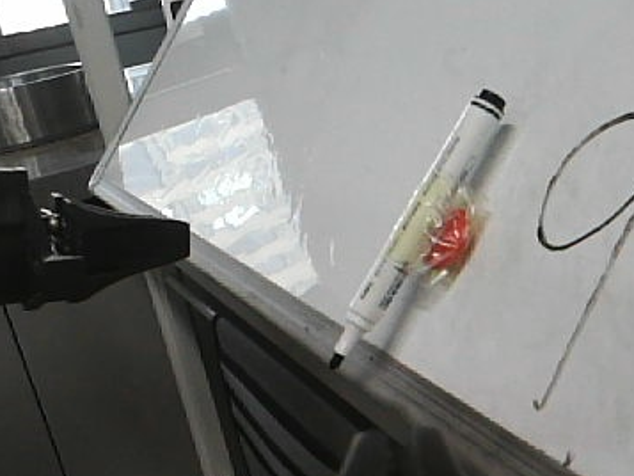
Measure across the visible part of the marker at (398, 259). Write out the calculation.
Actual size: about 14.5 cm
Opposite edges: (333, 368), (497, 96)
Size in the image = sqrt((497 - 333)^2 + (368 - 96)^2) = 318 px
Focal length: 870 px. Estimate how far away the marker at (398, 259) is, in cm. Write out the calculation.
Distance = focal length * actual size / size in the image = 870 * 14.5 / 318 = 39.7 cm
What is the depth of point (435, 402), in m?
0.35
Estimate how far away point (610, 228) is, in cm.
32.2
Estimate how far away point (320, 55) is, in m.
0.58
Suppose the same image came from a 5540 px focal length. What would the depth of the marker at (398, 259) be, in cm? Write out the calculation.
Distance = focal length * actual size / size in the image = 5540 * 14.5 / 318 = 252.6 cm
